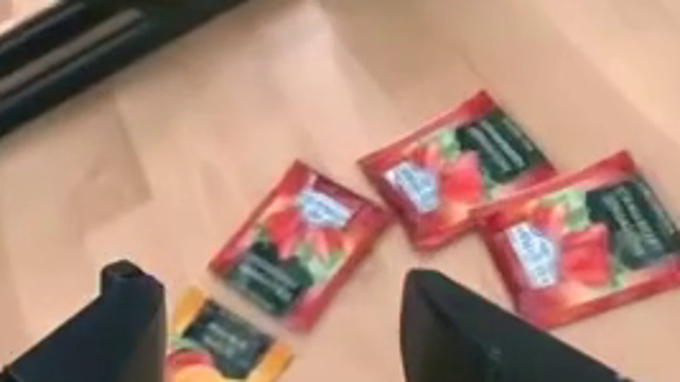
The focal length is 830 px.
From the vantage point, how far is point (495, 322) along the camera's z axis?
0.301 feet

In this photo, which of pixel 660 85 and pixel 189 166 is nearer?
pixel 660 85

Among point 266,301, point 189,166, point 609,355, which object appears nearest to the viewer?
point 609,355

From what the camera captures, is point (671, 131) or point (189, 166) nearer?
point (671, 131)

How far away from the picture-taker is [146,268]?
0.438 m

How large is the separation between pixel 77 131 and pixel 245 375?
213 mm

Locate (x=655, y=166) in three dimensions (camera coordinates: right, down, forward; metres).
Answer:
(0.141, -0.011, 0.402)

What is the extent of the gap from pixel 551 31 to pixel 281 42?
15.4cm

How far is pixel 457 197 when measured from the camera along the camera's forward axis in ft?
1.353

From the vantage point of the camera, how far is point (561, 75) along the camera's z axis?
0.441 metres

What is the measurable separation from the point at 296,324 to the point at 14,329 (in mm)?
164

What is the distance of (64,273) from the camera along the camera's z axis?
0.450 metres

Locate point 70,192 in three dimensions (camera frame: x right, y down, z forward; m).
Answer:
(-0.164, 0.001, 0.482)

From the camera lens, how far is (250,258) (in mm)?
423

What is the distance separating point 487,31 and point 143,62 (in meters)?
0.216

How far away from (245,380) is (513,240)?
0.139 m

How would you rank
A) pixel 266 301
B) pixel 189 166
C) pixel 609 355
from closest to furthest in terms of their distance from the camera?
pixel 609 355 → pixel 266 301 → pixel 189 166

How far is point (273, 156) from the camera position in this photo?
459mm

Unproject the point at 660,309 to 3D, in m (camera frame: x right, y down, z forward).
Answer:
(0.130, 0.049, 0.366)

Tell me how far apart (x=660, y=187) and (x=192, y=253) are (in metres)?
0.228

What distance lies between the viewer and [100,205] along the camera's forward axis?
471mm

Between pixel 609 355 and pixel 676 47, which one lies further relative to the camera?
pixel 676 47

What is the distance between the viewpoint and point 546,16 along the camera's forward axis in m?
0.465
